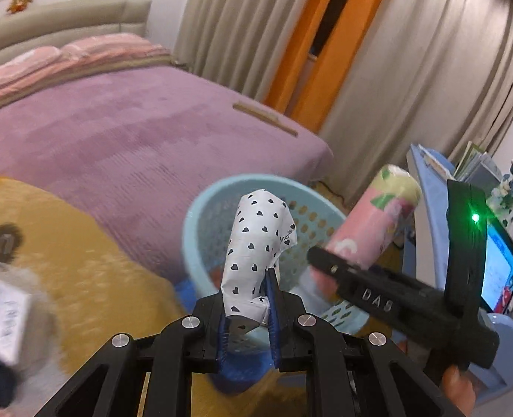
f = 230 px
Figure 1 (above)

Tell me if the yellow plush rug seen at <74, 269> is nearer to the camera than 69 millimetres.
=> no
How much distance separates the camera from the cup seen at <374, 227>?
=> That's 163 millimetres.
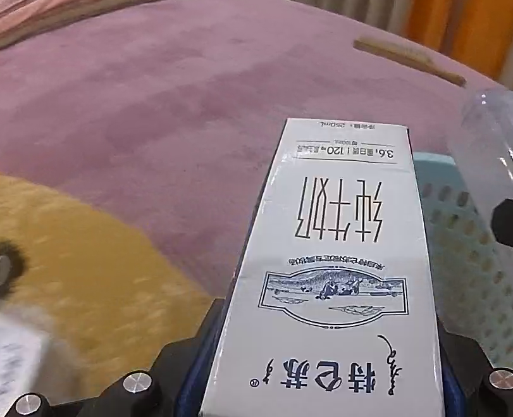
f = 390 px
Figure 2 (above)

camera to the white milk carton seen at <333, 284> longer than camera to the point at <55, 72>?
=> no
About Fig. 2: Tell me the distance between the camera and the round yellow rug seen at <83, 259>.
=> Roughly 219 millimetres.
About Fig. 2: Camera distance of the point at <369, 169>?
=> Close to 129 millimetres.
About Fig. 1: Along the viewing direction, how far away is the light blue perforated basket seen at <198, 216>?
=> Its depth is about 251 millimetres.
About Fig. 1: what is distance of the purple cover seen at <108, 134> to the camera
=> 586 millimetres or so.
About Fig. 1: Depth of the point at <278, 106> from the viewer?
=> The camera is 1674 millimetres from the point at <278, 106>.
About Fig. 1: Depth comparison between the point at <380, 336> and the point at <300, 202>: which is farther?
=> the point at <300, 202>
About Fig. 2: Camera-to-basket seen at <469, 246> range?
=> The basket seen at <469, 246> sits about 369 millimetres away.
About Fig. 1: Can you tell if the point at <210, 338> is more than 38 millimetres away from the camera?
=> yes
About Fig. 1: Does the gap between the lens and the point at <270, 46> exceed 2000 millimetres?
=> no
